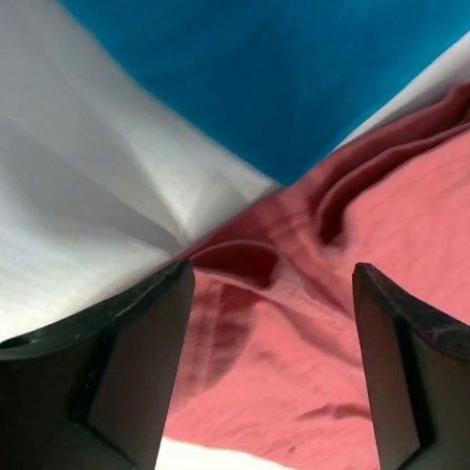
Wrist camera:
How far does the cloth at (431, 212) sit from the gripper fingertips?
=> 85 mm in a straight line.
